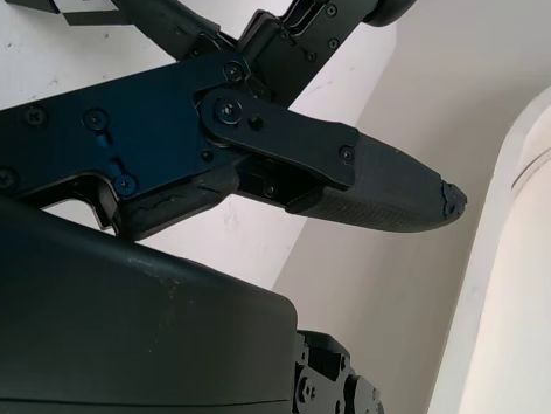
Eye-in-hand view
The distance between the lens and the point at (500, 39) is 4.0 feet.
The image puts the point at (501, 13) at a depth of 4.2 feet.
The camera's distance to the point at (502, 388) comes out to 2.5 feet.
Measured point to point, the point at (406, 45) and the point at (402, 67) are 0.3 feet apart.
